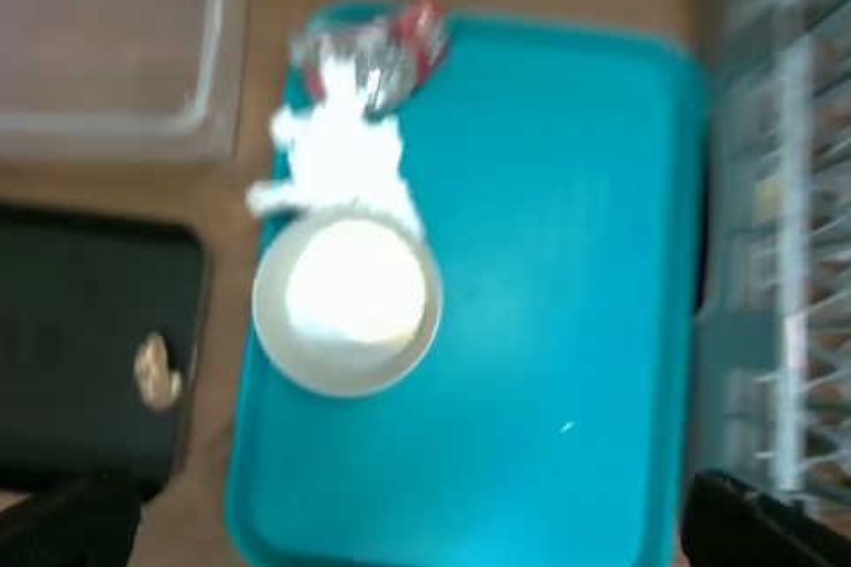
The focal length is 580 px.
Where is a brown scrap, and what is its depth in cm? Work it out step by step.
Position in the image: (155, 370)
Opposite edges: (140, 344), (171, 406)
Size in pixels = sqrt((171 - 140)^2 + (406 - 344)^2) = 69 px
Actual size: about 4.7 cm
Depth = focal length * actual size / size in pixels = 580 * 4.7 / 69 = 39.5 cm
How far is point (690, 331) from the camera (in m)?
0.401
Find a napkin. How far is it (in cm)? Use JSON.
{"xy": [340, 153], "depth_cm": 39.4}
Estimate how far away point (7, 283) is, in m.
0.412
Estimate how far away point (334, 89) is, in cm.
38.2
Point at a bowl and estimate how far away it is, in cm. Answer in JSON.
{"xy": [349, 304], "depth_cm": 40.3}
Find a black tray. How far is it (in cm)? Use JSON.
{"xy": [2, 351], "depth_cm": 40.7}
